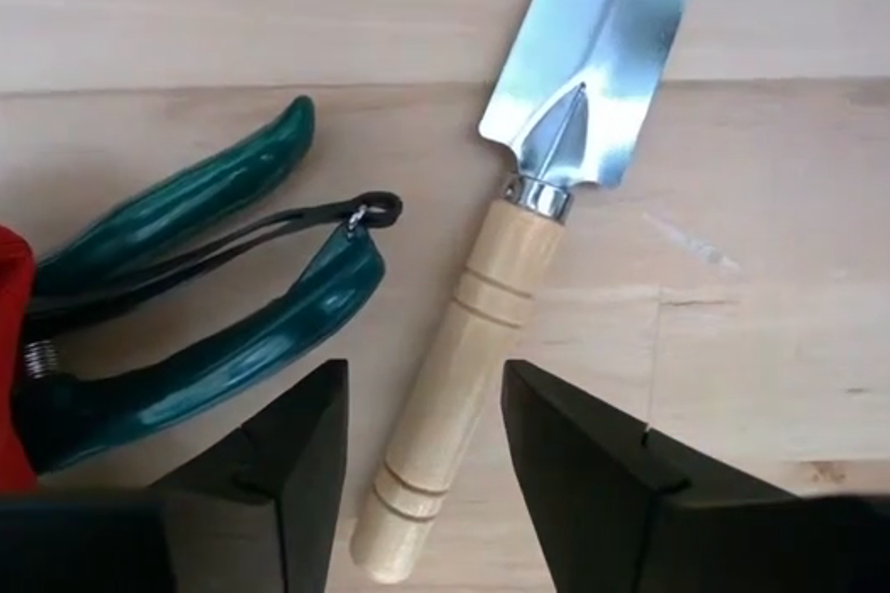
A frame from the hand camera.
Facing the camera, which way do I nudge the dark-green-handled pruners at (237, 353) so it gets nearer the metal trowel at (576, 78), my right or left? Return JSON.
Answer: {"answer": "left"}
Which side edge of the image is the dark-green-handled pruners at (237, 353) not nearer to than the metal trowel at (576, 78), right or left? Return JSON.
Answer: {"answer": "right"}
